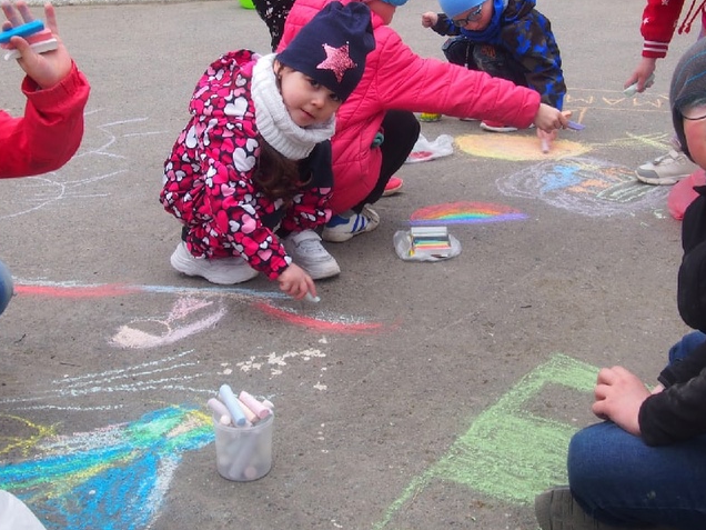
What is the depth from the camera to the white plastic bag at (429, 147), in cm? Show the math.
Opposite edges: (410, 152), (454, 152)
Actual size across the line of sight ≈ 20.8 cm
Size in the image = 454 - 410 = 44 px
Focal length ≈ 1100 px
Distance from the camera = focal length · actual size / size in the image = 1100 · 20.8 / 44 = 520.0 cm
